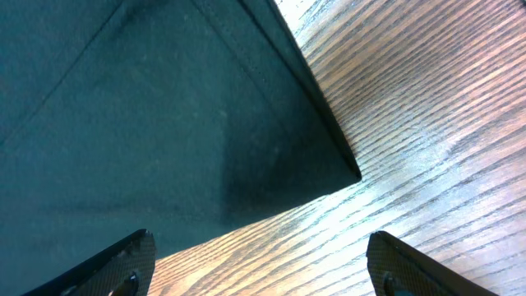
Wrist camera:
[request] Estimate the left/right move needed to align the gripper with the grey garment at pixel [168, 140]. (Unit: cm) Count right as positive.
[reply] -5.6
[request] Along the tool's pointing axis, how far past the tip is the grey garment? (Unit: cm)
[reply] 7.5
